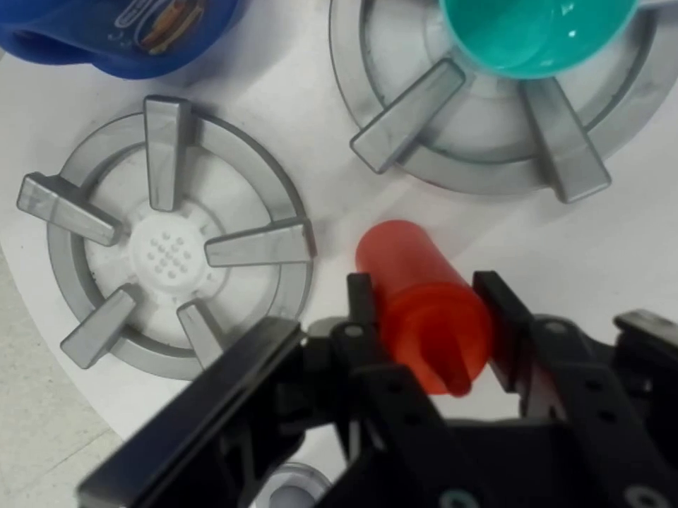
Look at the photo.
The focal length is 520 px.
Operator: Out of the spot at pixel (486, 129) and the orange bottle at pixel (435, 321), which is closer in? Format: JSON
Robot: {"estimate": "orange bottle at pixel (435, 321)"}
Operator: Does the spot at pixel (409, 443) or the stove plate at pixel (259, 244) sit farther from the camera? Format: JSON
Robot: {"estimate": "stove plate at pixel (259, 244)"}
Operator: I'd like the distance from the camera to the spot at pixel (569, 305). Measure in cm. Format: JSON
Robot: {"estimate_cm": 23.0}
